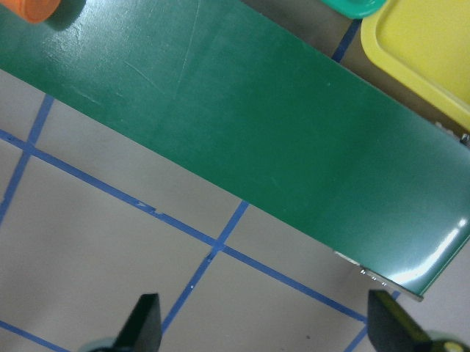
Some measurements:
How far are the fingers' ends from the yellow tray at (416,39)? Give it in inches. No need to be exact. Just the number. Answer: 13
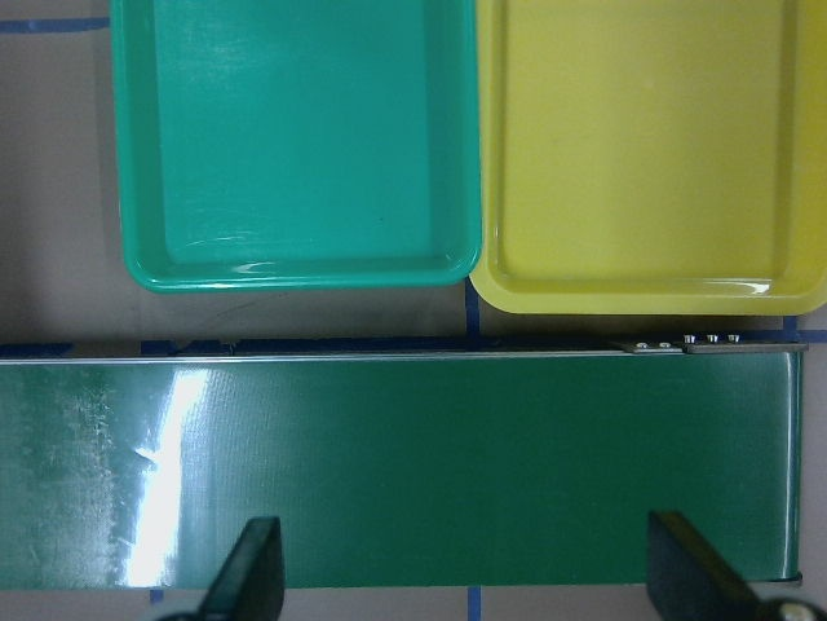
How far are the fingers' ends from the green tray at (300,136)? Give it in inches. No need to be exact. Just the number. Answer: 13
